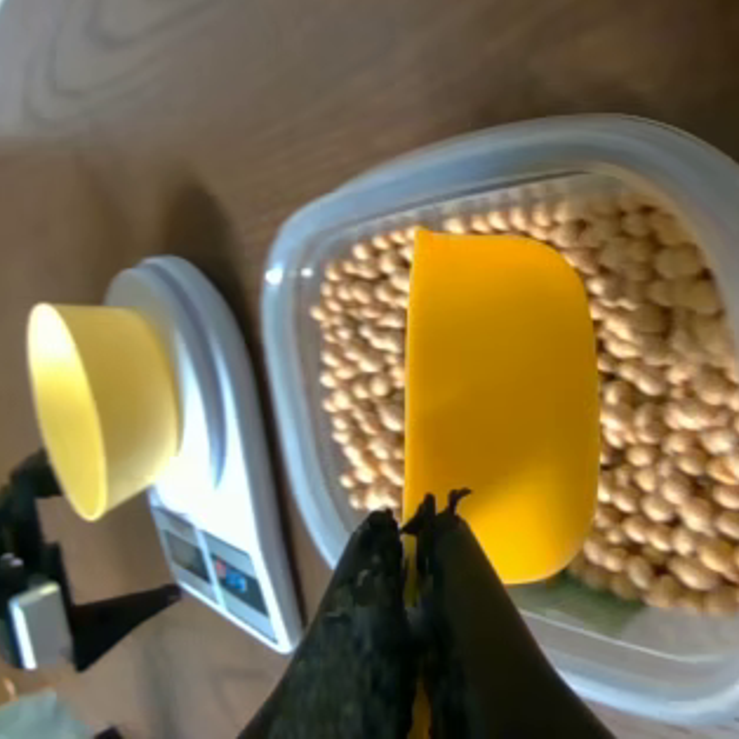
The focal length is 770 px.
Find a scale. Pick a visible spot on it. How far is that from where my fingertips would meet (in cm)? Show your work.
Where the fingertips would meet: at (387, 591), depth ≈ 9.5 cm
Scale: at (210, 493), depth ≈ 42.1 cm
Forward = object depth − fingertip depth = 42.1 − 9.5 = 32.6 cm
Right of the fingertips ≈ -9.8 cm
Down from the fingertips ≈ 6.6 cm
Distance = √(forward² + right² + down²) = √(32.6² + (-9.8)² + 6.6²) = 34.7 cm
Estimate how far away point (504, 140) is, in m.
0.157
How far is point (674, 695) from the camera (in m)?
0.141
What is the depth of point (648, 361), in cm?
15.8
